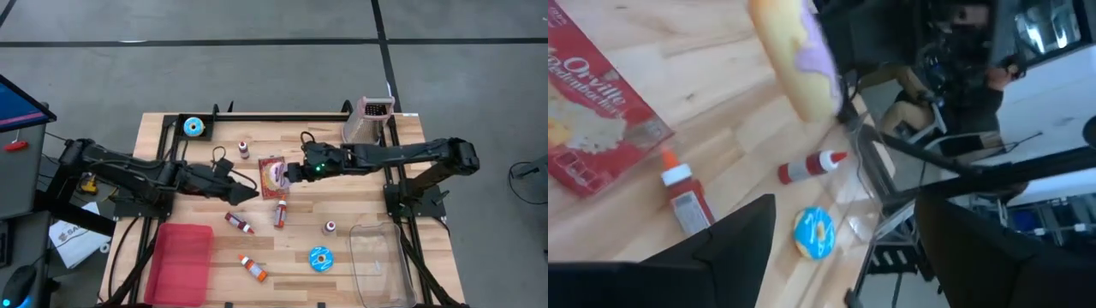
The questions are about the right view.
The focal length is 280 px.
Aligning with the donut at x=796, y=52. Lateral correction? Vertical correction? No need to be exact. Left: 0.02 metres, then up: 0.06 metres
How much approach distance remains between the fingertips and the donut at x=796, y=52? No need to be exact. 0.04 metres
